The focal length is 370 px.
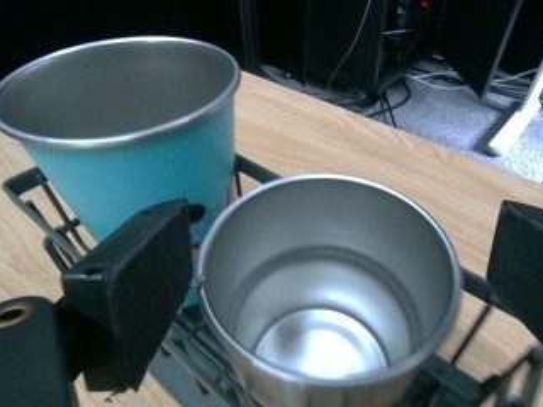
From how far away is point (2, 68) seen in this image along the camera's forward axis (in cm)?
94.7

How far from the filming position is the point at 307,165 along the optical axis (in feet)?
1.165

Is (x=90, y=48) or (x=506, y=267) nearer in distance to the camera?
(x=506, y=267)

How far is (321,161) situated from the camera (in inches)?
14.06

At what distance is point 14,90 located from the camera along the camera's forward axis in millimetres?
140

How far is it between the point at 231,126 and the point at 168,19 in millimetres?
1295

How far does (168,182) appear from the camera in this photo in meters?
0.130

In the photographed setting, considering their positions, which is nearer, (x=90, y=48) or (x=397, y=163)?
(x=90, y=48)

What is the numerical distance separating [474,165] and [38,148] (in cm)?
35.1

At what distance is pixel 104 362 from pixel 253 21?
150.7 centimetres

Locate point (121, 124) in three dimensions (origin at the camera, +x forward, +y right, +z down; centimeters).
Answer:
(18.4, -7.2, -3.8)

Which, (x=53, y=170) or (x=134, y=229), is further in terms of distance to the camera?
(x=53, y=170)

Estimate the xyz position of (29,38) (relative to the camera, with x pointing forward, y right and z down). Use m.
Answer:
(0.952, -0.589, -0.406)

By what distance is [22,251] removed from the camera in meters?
0.295

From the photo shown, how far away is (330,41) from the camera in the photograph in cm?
151.4

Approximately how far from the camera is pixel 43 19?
95.7cm

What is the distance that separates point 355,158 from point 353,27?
1268mm
